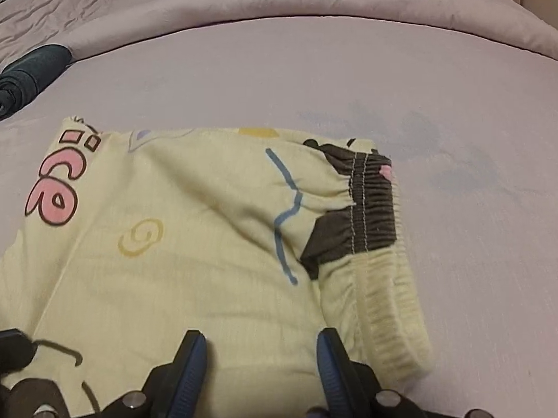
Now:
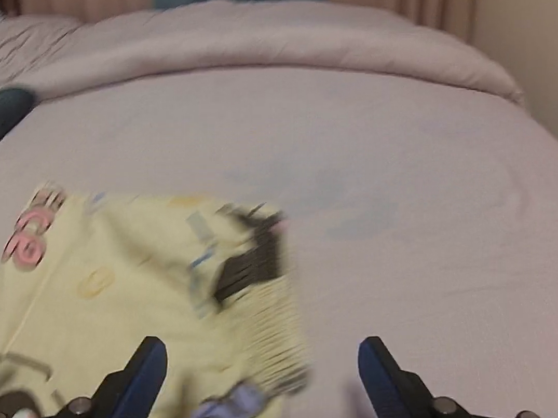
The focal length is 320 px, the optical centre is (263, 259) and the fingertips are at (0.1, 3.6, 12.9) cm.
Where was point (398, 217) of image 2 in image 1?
[498, 171]
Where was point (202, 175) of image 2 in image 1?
[271, 112]
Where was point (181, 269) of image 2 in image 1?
[258, 217]
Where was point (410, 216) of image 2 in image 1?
[510, 171]
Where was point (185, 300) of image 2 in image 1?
[265, 258]
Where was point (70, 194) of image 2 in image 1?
[110, 134]
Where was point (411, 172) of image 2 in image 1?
[501, 125]
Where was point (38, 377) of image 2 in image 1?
[66, 362]
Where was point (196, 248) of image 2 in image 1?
[277, 190]
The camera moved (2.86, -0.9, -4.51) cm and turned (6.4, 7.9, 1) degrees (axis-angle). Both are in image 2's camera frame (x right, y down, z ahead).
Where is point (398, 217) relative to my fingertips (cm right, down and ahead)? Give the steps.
Match in image 1: (498, 171)
Lens distortion: too large to triangulate
Depth ≈ 24.2 cm
Right of the camera ≈ 10.9 cm
Down from the camera ≈ -3.4 cm
From the fingertips = (right, down, depth) − fingertips = (10.9, -3.4, 24.2) − (0.1, 3.6, 12.9) = (10.8, -7.0, 11.3) cm
Between the fingers? no
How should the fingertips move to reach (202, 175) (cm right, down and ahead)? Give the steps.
Match in image 1: (271, 112)
Lens distortion: too large to triangulate
Depth ≈ 29.0 cm
Right of the camera ≈ -5.8 cm
Down from the camera ≈ -7.9 cm
From the fingertips = (right, down, depth) − fingertips = (-5.8, -7.9, 29.0) − (0.1, 3.6, 12.9) = (-5.9, -11.5, 16.1) cm
Between the fingers? no
